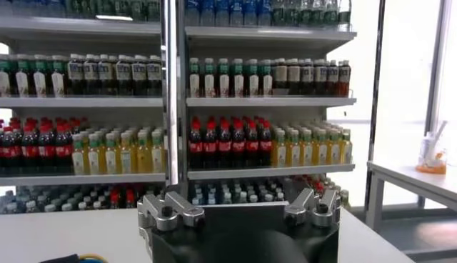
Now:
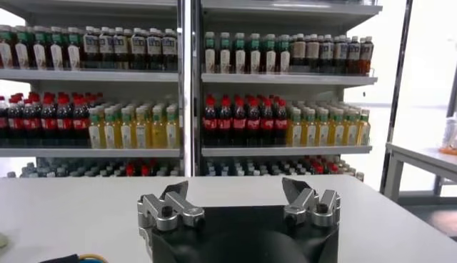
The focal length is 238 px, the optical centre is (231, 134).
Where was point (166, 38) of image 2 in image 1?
[150, 64]
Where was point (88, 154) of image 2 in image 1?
[70, 180]
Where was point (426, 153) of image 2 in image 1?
[404, 172]
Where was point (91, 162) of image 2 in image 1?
[74, 189]
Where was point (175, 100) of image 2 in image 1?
[160, 124]
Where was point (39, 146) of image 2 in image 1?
[19, 174]
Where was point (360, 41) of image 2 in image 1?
[338, 64]
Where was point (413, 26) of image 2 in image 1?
[388, 48]
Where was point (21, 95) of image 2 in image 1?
[1, 122]
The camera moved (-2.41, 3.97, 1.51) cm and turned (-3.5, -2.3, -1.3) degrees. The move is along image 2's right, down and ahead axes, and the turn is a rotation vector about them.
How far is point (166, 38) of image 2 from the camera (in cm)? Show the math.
Match in image 1: (150, 64)
Lens distortion: small
Corrected for the turn = (150, 64) rotated by (3.5, 2.3, 1.3) degrees = (161, 47)
Disparity in y = 47 - 38 = 9 px, too small to triangulate
Estimated depth ≈ 110.2 cm
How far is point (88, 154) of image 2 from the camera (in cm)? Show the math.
Match in image 1: (70, 180)
Lens distortion: small
Corrected for the turn = (70, 180) rotated by (3.5, 2.3, 1.3) degrees = (84, 161)
Disparity in y = 161 - 154 = 7 px, too small to triangulate
Estimated depth ≈ 111.5 cm
